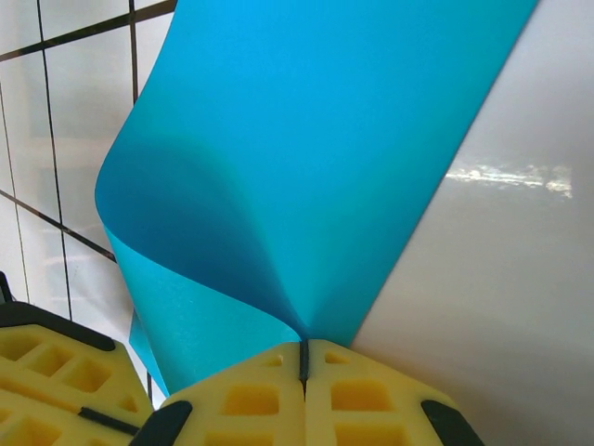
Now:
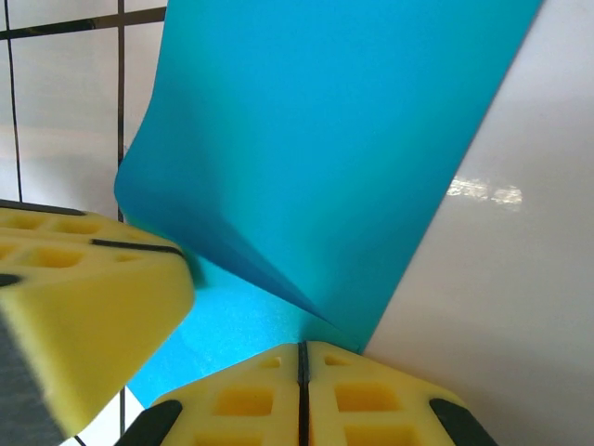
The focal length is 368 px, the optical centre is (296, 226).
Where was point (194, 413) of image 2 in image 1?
on the gripper
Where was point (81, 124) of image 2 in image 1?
[104, 125]
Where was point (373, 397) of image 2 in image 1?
on the gripper
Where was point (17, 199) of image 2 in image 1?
[56, 203]
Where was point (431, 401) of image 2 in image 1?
on the gripper
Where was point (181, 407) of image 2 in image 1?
on the gripper
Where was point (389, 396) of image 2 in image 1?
on the gripper
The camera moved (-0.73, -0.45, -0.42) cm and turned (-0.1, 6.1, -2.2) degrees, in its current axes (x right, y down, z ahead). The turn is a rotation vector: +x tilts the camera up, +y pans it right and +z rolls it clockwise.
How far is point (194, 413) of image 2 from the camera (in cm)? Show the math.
Same point in image 1: it moves with the camera, so can't triangulate
Depth ≈ 6.0 cm
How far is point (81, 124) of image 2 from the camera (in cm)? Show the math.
Same point in image 1: (104, 125)
Lens distortion: small
With the camera's turn undone = (104, 125) rotated by (0.1, -6.1, 2.2) degrees = (55, 109)
Shift in x = 55 − 81 = -26 px
Pixels from centre = 55 − 296 = -241 px
Depth = (focal length × move right − pixels from centre × move ahead) / shift = (368 × (-0.73) − (-241) × (-0.42)) / (-26) = (-268.64 − 101.22) / (-26) = -369.86 / (-26) = 14.2 cm
